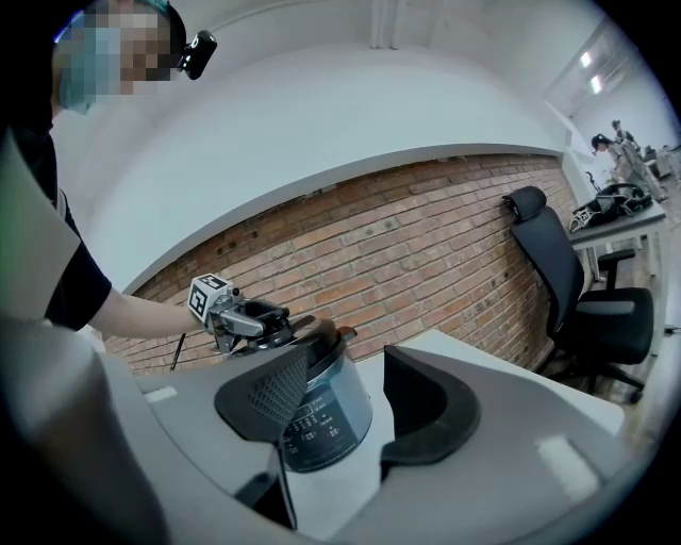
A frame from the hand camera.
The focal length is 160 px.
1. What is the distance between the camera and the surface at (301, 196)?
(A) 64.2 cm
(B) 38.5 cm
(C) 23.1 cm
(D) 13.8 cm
A
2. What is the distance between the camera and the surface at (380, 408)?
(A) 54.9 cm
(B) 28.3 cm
B
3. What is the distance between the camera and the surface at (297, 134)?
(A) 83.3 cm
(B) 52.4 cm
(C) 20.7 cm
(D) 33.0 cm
B
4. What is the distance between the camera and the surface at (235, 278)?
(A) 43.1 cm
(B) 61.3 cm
B
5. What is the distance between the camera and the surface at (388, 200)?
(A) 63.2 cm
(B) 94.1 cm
A
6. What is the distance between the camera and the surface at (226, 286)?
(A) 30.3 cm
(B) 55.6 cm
A
